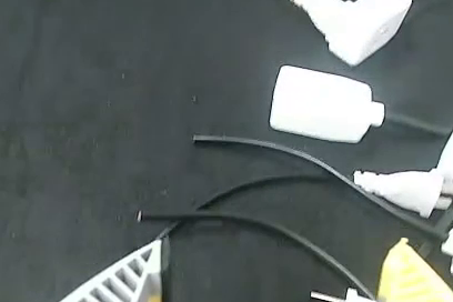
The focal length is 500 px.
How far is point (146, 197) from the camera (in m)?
0.240
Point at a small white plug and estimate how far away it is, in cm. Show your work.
Pixel: (358, 26)
Opposite edges: (350, 2), (351, 66)
Size in the image = √((351 - 350)² + (66 - 2)²) = 64 px
Real size ≈ 3.5 cm
Distance from the camera = focal length · real size / size in the image = 500 · 3.5 / 64 = 27.3 cm
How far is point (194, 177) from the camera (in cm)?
24.8
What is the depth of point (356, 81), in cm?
26.4
